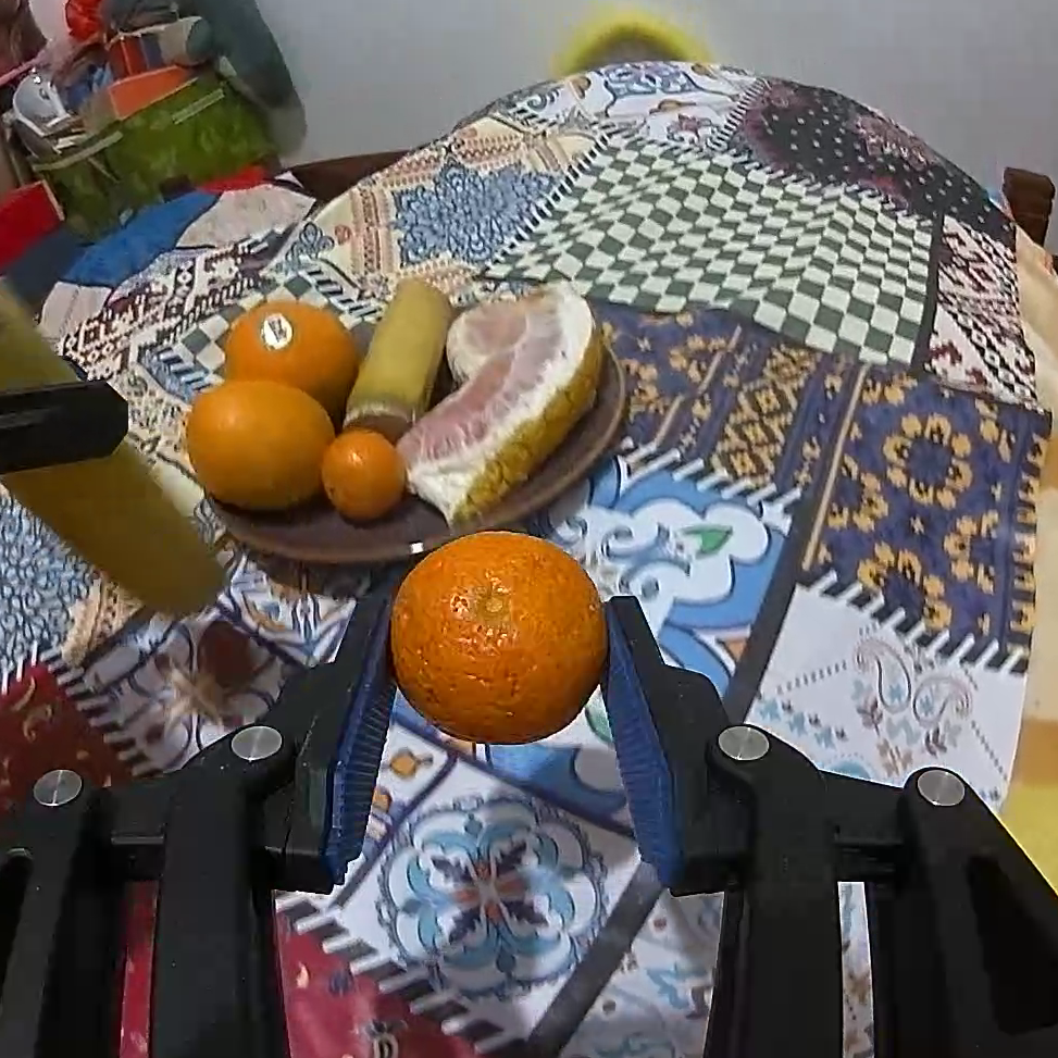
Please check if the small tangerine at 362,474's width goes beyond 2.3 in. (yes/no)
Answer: no
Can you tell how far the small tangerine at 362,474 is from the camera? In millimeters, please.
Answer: 248
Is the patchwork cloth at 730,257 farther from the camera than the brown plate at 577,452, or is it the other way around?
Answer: patchwork cloth
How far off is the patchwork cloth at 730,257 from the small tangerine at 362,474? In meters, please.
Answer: 0.260
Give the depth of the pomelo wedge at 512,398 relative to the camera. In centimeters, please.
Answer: 25.6
